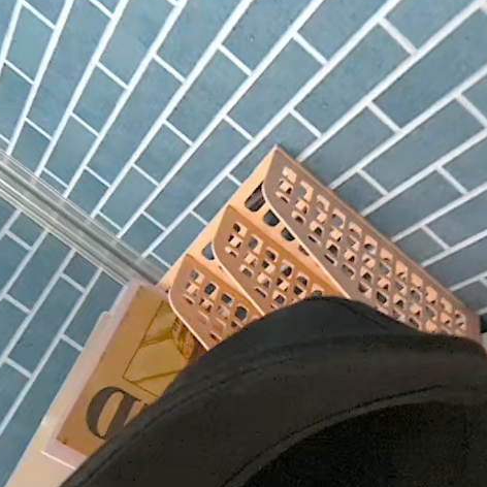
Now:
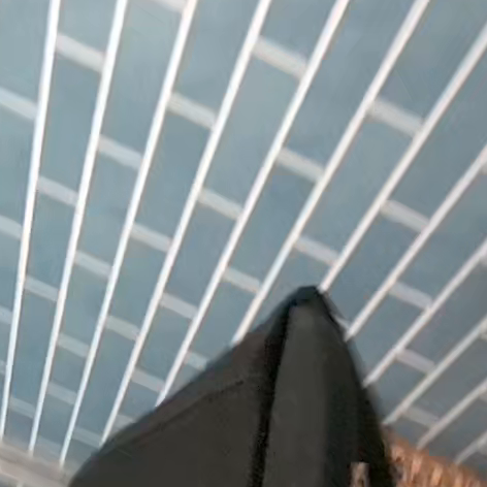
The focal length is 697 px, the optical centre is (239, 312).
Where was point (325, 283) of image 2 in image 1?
[393, 75]
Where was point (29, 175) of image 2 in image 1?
out of view
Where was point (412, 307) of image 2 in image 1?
[470, 124]
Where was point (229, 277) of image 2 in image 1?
[298, 41]
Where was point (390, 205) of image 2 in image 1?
out of view
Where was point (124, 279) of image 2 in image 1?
[186, 16]
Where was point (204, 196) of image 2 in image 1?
out of view
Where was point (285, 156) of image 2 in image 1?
out of view
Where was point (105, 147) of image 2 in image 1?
out of view
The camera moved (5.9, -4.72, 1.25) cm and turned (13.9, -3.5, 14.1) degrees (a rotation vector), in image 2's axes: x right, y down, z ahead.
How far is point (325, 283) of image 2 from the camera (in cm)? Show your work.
In image 1: (393, 75)
Lens distortion: small, but non-square pixels can throw off triangulation
Estimated depth ≈ 58.9 cm
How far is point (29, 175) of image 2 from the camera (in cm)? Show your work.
In image 1: out of view, so can't triangulate
Estimated depth ≈ 58.1 cm
